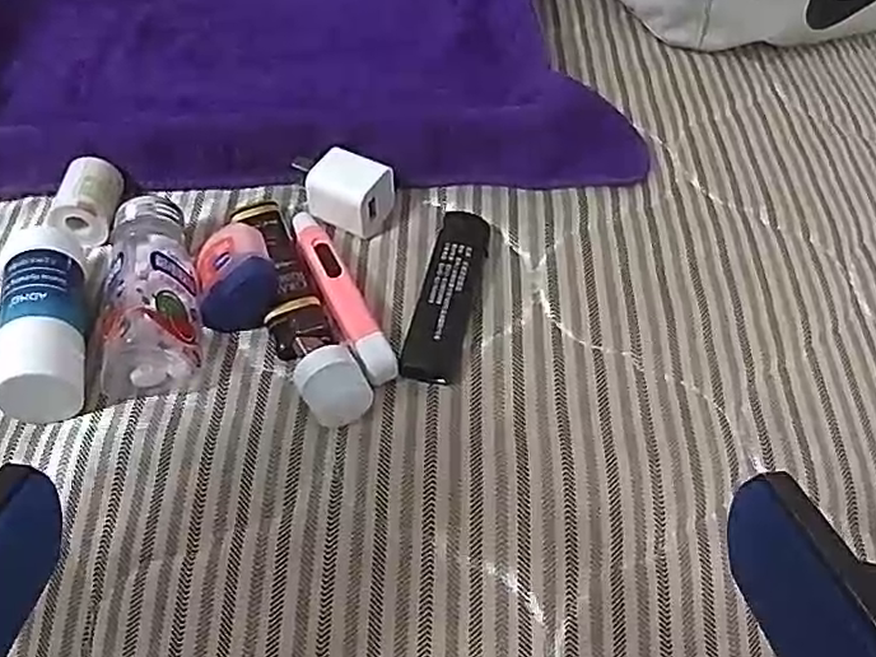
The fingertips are thirteen centimetres off the bed.
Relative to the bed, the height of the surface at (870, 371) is zero centimetres.
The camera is twenty-five centimetres above the bed.
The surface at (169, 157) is two centimetres above the bed.
